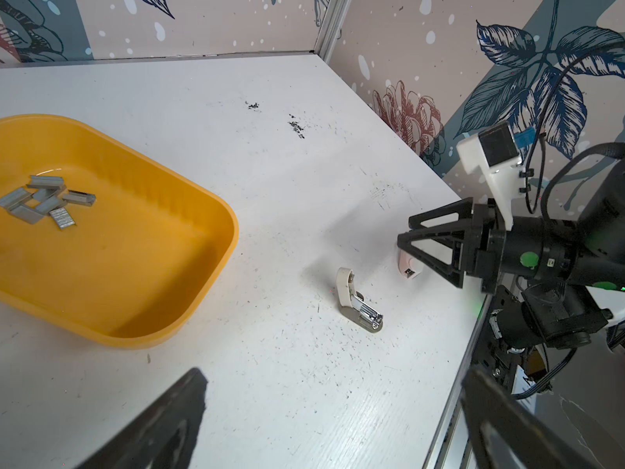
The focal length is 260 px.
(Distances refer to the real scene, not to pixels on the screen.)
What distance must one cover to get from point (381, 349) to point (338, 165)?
0.330 m

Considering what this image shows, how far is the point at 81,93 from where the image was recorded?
1.320 ft

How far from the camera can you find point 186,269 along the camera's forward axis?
32.4 cm

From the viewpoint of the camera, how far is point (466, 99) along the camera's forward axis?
1.923ft

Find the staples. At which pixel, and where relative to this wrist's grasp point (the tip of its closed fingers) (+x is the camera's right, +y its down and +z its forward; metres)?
[47,200], offset (-0.290, -0.083, 0.212)

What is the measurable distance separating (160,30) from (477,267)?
0.641 m

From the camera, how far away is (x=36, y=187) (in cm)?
31.0

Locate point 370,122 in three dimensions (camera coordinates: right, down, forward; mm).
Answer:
(155, -273, 670)

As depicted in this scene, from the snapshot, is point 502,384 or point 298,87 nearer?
point 502,384

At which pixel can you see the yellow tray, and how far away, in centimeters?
(130, 260), 30.9 centimeters

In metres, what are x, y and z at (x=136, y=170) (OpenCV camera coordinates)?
(-0.199, -0.069, 0.317)

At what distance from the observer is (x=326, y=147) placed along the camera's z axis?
54.8 cm

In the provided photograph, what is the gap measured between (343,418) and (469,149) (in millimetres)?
299

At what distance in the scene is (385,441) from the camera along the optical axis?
30.4 cm

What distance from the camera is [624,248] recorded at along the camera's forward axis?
0.567 ft

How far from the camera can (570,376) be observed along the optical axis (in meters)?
0.453

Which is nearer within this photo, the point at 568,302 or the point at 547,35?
the point at 568,302

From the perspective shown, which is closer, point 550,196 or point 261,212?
point 261,212

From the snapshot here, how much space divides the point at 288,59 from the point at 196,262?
57.1 centimetres
